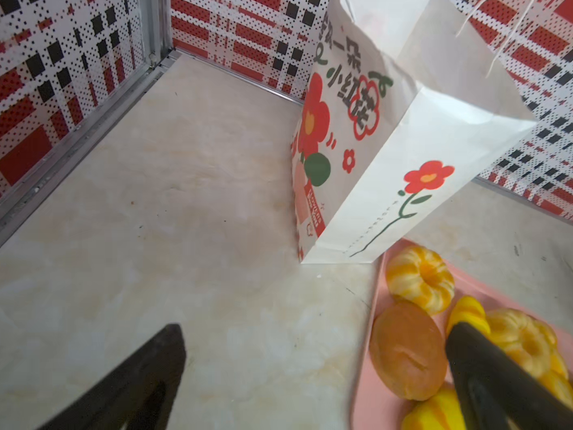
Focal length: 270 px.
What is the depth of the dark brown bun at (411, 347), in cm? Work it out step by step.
Actual span: about 9.0 cm
Edges: (381, 381), (435, 322)
Span in pixels = sqrt((435 - 381)^2 + (381 - 322)^2) = 80 px
Distance from the camera = focal length * actual span / span in pixels = 270 * 9.0 / 80 = 30.4 cm
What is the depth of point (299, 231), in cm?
36.3
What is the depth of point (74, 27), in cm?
34.4
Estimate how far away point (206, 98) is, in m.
0.469
